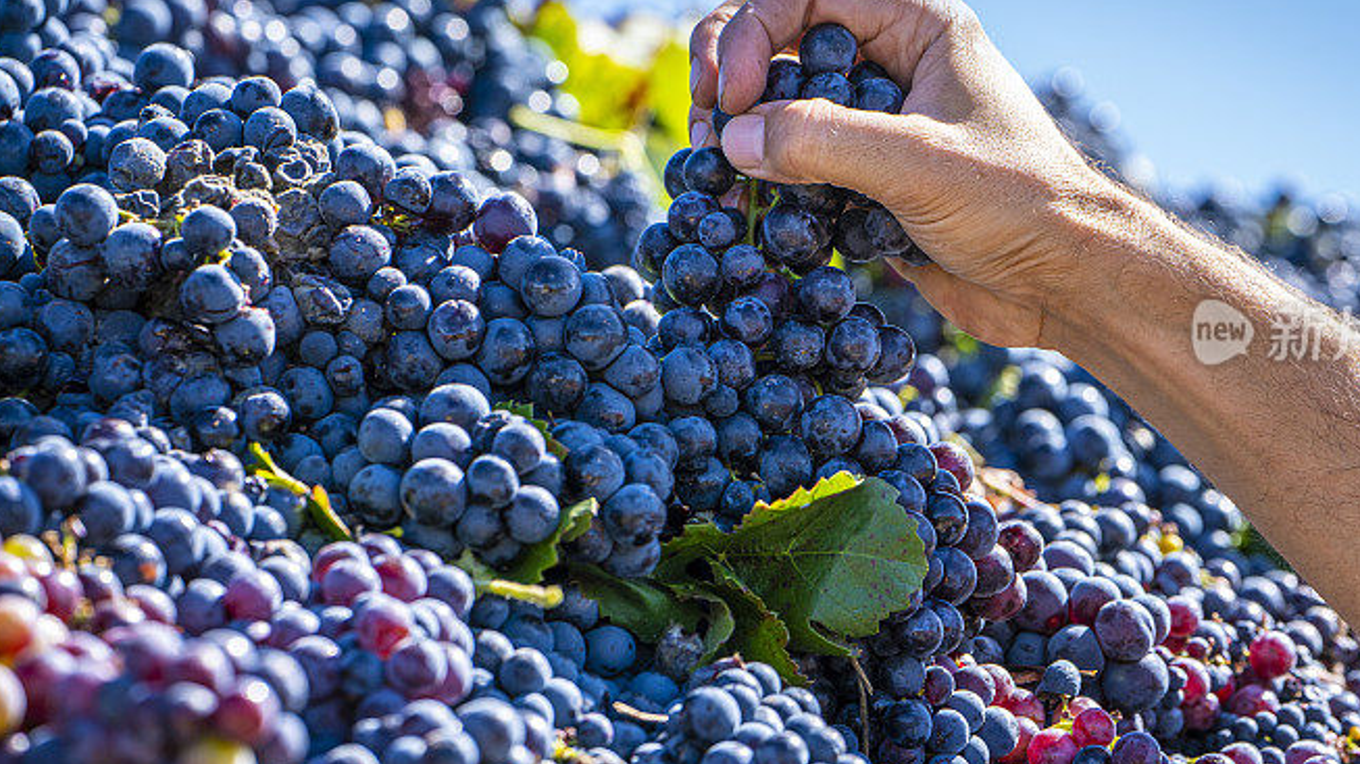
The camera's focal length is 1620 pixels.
**Not the pixel distance, the real one: how far is the grape leaf at (815, 558) from the spot at pixel (834, 59) (inches)?**
approx. 7.5 inches

**distance camera the grape leaf at (815, 558)
(Unit: inches)**
approx. 20.5 inches

**The spot at pixel (290, 515) is how far from the camera (inches)?**
approx. 18.2 inches

**Which is further off, the spot at pixel (834, 59) or the spot at pixel (80, 292)?**
the spot at pixel (834, 59)

**I'd like the distance from the camera to the spot at pixel (340, 359). (Unit: inches)**
approx. 20.1 inches

